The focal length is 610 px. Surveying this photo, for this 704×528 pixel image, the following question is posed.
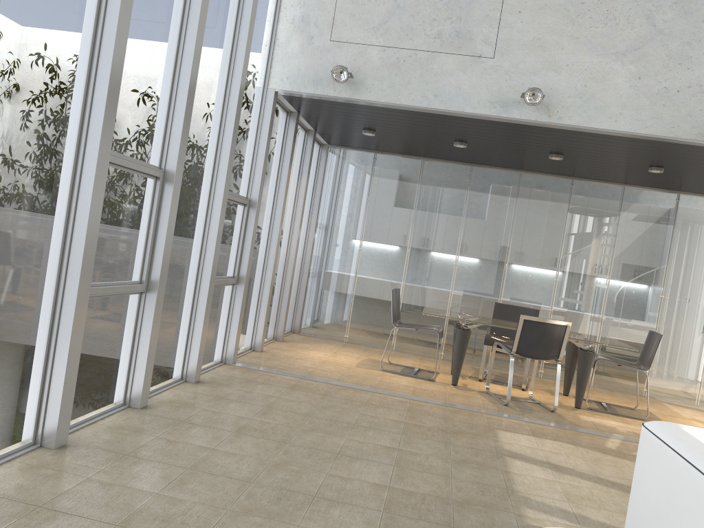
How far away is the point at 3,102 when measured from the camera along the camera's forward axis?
2.63 m

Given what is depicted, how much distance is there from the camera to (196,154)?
15.2 ft

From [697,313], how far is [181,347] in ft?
21.5

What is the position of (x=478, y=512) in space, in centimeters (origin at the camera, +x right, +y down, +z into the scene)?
(68, 133, 327)

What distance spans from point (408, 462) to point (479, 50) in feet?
12.2

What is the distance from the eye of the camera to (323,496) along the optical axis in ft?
10.3

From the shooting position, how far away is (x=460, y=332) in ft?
21.7

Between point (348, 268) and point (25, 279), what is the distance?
5.78 metres

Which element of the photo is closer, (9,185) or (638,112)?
(9,185)

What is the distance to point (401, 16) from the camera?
224 inches

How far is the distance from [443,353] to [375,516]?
17.8 ft

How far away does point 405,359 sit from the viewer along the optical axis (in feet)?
25.8

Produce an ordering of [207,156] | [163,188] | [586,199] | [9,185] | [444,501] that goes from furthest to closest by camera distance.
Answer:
[586,199], [207,156], [163,188], [444,501], [9,185]

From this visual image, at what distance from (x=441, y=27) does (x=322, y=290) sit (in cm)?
411

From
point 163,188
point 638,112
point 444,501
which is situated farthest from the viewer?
point 638,112

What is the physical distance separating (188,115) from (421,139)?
3.59 m

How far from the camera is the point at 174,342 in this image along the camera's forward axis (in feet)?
15.7

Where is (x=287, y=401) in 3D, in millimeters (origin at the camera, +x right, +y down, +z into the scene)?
(-519, 1107, 4920)

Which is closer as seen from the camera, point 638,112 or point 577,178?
point 638,112

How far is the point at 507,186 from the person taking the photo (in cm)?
824

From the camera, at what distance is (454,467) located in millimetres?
3932

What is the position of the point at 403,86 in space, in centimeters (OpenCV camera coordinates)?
(48, -166, 568)

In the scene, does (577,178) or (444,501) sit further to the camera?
(577,178)
